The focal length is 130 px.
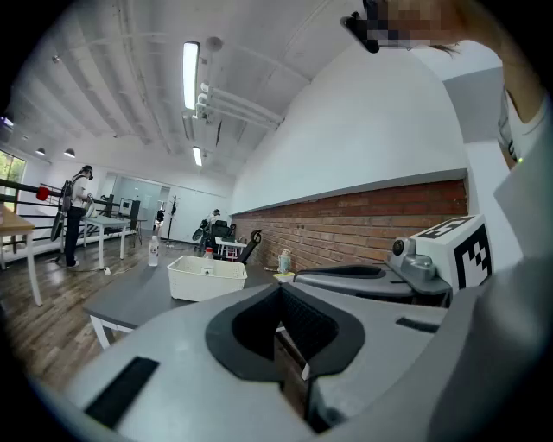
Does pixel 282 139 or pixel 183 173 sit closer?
pixel 282 139

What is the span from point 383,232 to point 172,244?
5.46 meters

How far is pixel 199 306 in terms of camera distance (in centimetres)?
6.2

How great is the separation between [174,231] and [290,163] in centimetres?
514.6

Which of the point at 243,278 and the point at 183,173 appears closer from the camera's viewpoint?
the point at 243,278

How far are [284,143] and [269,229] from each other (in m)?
1.16

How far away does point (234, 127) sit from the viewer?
8.341ft

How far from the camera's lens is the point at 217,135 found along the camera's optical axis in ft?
7.53

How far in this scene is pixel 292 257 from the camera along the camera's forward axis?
1.22 m

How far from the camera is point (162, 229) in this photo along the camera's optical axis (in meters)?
4.03

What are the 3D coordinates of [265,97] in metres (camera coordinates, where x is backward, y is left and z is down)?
(-1.691, 0.188, -2.002)

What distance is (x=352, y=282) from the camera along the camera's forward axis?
0.314ft

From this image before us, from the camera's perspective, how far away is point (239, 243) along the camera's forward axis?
2662 mm

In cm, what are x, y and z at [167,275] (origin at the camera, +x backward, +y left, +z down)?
(-62.1, 66.8, 34.4)

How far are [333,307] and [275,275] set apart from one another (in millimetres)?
1046

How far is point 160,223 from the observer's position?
4243mm

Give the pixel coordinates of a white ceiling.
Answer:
[113, 78]

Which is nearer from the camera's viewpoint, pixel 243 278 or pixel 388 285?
pixel 388 285
